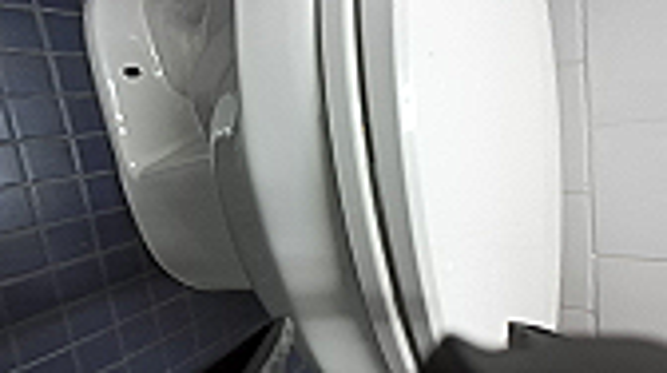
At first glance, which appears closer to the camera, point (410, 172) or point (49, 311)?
point (410, 172)

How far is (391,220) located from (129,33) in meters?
0.504

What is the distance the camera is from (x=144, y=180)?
0.476 meters

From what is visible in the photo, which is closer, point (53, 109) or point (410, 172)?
point (410, 172)

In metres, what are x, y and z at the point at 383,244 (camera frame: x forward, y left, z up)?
(0.167, -0.026, -0.022)

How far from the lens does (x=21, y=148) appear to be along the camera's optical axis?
1.409 ft

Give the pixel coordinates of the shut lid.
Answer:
(478, 168)

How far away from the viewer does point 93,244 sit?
1.568 ft

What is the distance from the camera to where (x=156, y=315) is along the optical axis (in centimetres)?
53.8

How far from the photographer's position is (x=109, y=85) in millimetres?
470

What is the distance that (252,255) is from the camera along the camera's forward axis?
23.0 centimetres

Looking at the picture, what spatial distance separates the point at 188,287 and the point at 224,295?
69mm

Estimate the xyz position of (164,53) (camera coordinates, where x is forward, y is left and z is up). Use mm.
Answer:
(507, 234, 205)

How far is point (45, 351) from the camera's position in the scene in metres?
0.438

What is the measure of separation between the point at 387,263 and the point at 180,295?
1.618 ft

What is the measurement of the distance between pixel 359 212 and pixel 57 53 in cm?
50.4

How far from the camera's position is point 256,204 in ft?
0.633
